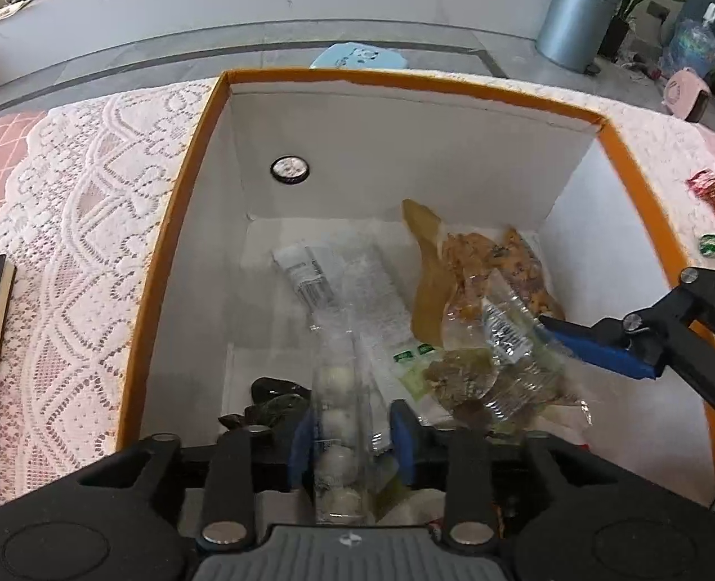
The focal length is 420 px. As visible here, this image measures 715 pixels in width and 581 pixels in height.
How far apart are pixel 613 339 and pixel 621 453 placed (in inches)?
4.15

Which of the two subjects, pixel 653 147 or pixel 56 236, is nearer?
pixel 56 236

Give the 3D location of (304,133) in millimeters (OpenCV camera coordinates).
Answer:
(-29, -87, 222)

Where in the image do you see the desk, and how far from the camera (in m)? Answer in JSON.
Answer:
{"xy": [66, 215], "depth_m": 0.272}

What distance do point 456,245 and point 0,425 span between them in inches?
12.38

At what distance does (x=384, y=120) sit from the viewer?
0.707 ft

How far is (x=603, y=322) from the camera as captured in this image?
12.9 cm

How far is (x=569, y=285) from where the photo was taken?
24.7 centimetres

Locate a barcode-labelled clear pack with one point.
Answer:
(314, 272)

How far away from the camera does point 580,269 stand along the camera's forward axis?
0.769ft

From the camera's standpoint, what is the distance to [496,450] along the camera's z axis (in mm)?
89

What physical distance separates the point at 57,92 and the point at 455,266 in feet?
5.044

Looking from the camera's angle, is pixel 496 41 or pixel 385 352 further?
pixel 496 41

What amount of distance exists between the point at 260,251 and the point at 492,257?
14.5 centimetres

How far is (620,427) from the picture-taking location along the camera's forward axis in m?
0.182

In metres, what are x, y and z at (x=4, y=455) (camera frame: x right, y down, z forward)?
(-0.218, 0.098, 0.175)

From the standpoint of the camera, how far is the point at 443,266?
0.780 ft

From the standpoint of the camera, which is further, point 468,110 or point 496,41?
point 496,41

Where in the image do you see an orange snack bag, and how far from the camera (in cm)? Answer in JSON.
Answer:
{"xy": [492, 262], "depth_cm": 24.4}

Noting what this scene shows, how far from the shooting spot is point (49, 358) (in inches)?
8.37

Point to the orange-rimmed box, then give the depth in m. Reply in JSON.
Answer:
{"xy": [168, 249], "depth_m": 0.131}
